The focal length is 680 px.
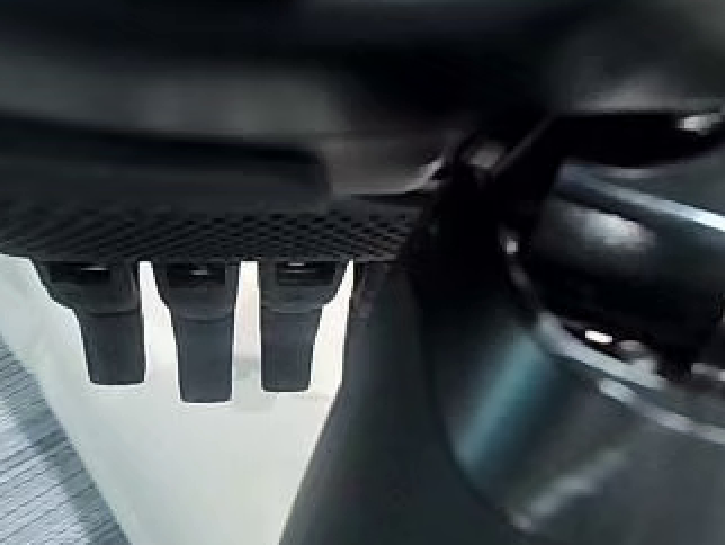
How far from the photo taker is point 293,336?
0.141 metres

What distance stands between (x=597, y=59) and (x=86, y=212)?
0.179 ft

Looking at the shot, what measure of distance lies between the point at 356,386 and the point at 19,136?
3.9 cm

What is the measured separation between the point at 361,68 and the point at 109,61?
1.9 cm

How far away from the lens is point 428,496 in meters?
0.061

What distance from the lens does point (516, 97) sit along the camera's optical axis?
5.7cm

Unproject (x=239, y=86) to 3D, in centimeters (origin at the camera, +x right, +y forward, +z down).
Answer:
(-1.0, 5.4, -1.4)

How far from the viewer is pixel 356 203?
0.082m

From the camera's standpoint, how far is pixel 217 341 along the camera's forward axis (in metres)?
0.148

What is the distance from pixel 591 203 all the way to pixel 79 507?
2.015 ft

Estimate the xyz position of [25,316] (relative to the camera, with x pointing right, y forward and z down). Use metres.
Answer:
(-0.314, 0.604, 0.040)

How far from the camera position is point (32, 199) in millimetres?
67

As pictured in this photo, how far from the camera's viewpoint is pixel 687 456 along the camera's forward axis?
2.21 inches

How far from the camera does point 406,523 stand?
0.063 m

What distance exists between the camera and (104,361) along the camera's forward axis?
0.148 meters

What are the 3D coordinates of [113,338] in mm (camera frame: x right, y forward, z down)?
(-55, 144, 14)

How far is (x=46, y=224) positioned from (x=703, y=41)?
0.068 metres
